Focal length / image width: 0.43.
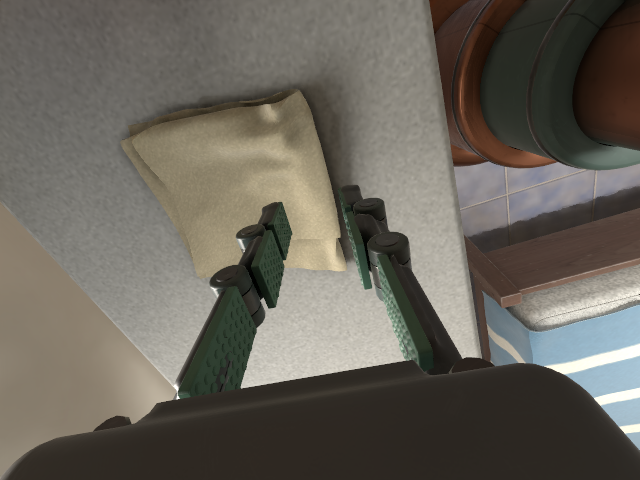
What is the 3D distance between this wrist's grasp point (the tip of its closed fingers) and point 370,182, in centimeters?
9.5

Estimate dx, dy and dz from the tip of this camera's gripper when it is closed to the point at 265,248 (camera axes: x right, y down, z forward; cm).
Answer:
(-2.2, 1.2, -3.6)

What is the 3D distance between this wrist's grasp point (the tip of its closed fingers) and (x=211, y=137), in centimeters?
10.6

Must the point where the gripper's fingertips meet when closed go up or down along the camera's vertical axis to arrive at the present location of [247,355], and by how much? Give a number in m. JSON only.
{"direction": "down", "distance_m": 0.052}

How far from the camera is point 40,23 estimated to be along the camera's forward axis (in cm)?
19.1

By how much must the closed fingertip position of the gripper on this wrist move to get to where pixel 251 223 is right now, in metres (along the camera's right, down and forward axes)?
(-0.057, -0.006, 0.085)

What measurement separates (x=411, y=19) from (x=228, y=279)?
0.665 ft

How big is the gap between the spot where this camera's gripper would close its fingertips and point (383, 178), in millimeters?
100

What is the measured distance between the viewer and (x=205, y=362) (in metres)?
0.08

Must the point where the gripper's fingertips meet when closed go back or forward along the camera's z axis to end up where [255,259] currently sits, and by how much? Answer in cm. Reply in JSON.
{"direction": "back", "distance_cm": 4.4}

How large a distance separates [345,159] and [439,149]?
7.5cm

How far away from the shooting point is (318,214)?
243mm

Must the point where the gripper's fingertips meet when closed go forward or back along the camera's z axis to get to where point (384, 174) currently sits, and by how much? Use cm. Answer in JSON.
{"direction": "forward", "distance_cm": 7.0}

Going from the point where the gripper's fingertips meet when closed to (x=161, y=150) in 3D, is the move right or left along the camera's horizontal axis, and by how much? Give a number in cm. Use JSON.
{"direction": "left", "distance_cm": 11.5}

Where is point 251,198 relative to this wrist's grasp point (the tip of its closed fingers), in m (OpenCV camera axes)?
(-0.054, -0.027, 0.075)

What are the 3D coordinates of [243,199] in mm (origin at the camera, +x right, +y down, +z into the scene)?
(-65, -34, 246)

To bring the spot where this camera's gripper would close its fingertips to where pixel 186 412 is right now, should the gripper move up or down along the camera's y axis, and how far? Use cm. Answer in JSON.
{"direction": "down", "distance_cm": 4.0}

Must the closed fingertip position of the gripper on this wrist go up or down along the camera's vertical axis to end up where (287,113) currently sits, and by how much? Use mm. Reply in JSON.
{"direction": "up", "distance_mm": 78}

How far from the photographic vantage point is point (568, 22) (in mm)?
385

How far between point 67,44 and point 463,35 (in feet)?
2.15
